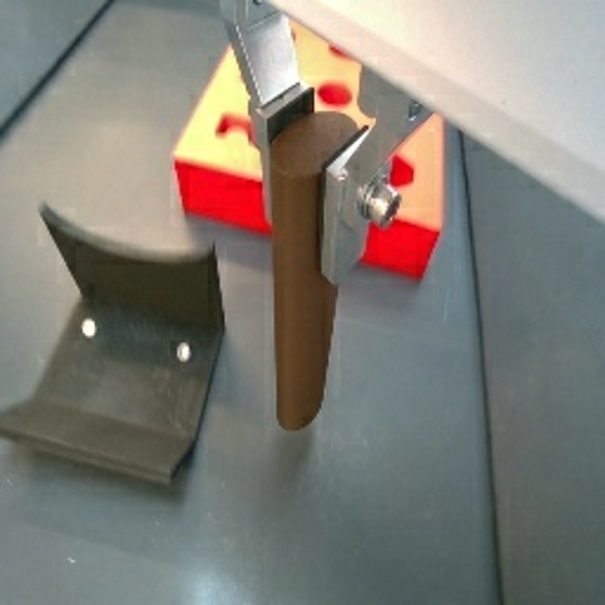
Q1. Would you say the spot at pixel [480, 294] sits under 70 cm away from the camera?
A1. yes

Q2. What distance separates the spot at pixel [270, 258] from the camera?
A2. 33.3 cm

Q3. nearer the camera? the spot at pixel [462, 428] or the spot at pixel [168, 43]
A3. the spot at pixel [462, 428]

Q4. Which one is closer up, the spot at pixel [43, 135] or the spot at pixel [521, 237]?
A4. the spot at pixel [521, 237]

